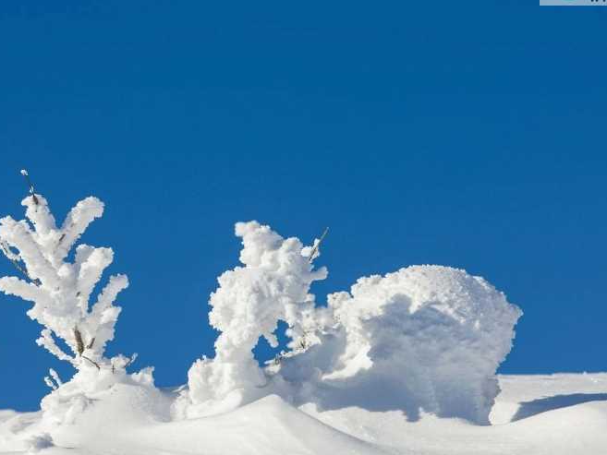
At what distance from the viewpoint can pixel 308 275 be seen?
486 inches

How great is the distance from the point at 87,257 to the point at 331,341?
3589 millimetres

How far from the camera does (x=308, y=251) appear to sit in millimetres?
12757

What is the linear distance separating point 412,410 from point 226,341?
2.51m

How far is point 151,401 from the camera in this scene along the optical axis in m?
11.7

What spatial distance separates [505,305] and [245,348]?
367 centimetres

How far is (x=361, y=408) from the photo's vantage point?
1146 centimetres

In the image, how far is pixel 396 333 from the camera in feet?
39.5

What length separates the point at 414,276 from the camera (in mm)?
12489

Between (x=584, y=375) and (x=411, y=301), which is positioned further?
(x=584, y=375)

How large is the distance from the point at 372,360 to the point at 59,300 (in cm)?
427

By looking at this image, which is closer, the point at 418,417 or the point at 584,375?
the point at 418,417

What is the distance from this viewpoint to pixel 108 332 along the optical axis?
498 inches

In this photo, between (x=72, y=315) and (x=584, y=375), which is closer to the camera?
(x=72, y=315)

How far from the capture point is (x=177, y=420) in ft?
37.8

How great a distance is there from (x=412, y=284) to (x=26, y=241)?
523 cm

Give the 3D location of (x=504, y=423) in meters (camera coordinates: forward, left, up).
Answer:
(12.25, -2.70, -2.63)

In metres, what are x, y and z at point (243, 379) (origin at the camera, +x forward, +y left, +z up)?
(11.68, 0.78, -1.97)

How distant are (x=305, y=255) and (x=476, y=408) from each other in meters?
3.09

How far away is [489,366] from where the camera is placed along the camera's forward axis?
483 inches

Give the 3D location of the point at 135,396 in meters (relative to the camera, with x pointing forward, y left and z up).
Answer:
(11.70, 2.18, -2.20)
